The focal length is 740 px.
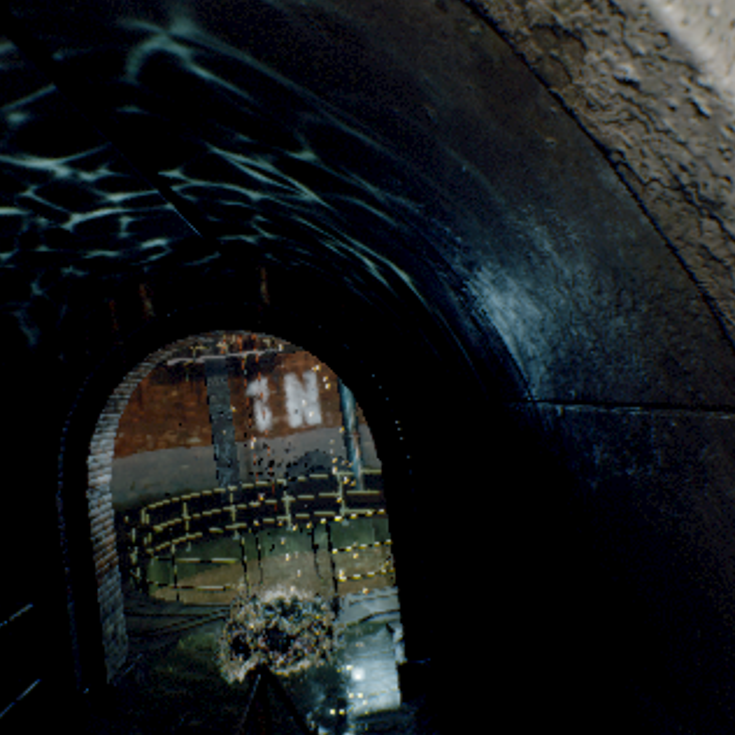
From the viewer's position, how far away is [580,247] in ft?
6.10

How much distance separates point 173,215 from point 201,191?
0.32 m

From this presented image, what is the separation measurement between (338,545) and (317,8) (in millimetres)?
18094

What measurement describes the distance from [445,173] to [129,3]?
3.87 ft

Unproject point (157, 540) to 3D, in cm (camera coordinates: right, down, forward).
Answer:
(-559, 455, 1873)

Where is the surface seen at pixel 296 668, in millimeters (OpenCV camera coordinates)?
(-969, 3831, 9364)

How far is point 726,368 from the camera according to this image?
4.98ft

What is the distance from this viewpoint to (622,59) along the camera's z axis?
2.62 feet

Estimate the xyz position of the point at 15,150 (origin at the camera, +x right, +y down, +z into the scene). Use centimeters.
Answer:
(-174, -106, 342)

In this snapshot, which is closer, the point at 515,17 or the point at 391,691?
the point at 515,17

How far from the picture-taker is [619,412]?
2.21 metres

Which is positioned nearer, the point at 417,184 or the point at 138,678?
the point at 417,184

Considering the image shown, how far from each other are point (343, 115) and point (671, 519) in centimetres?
159

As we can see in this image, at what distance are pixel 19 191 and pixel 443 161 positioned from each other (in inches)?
112

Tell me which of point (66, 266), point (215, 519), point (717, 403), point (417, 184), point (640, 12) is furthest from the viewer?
point (215, 519)

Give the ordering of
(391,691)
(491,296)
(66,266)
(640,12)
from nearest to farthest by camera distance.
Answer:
(640,12)
(491,296)
(66,266)
(391,691)

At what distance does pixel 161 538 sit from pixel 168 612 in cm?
768

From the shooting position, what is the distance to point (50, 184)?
13.1 ft

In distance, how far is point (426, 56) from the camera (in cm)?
176

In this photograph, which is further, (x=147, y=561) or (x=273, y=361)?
(x=273, y=361)

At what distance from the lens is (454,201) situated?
248cm

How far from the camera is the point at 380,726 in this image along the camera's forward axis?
7.23 m

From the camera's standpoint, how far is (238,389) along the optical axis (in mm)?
22364
